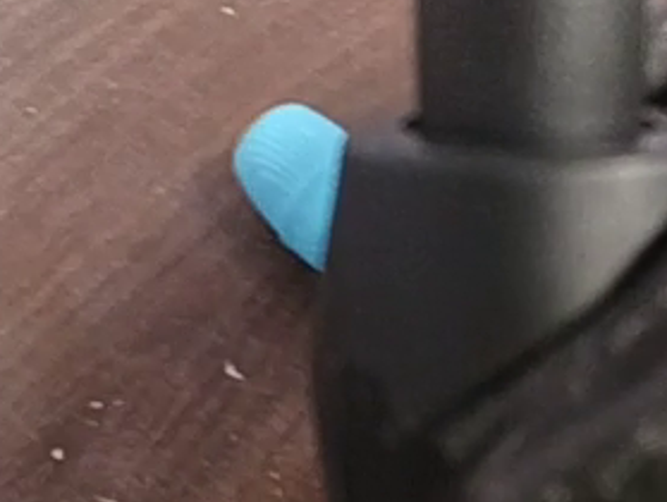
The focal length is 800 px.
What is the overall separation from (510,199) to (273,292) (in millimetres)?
260

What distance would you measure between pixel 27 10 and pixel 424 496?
40.6cm

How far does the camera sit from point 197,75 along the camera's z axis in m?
0.361

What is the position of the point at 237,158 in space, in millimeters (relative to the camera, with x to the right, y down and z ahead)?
(-35, -34, 295)

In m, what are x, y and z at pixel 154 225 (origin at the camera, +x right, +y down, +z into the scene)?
(-0.070, -0.011, 0.311)

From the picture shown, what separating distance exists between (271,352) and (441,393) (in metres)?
0.243

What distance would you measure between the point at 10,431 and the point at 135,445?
4.6 centimetres

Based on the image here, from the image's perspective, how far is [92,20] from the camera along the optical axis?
383 mm

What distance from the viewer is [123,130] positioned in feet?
1.116

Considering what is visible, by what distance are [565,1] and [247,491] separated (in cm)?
23.5

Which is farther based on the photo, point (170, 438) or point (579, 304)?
point (170, 438)

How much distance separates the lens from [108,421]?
0.263 metres

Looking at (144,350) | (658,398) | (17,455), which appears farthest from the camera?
(144,350)

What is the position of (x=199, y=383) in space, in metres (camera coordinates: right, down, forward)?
(-0.047, 0.044, 0.273)

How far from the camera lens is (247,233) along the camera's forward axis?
12.22 inches

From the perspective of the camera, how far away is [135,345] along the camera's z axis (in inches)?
11.04

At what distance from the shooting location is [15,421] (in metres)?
0.261

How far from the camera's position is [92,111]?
34.6cm

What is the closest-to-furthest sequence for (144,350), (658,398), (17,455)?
1. (658,398)
2. (17,455)
3. (144,350)

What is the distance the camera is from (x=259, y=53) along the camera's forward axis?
0.372m

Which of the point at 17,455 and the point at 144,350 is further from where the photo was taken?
the point at 144,350

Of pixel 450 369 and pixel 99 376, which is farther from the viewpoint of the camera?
pixel 99 376

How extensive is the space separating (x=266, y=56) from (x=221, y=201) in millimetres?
89
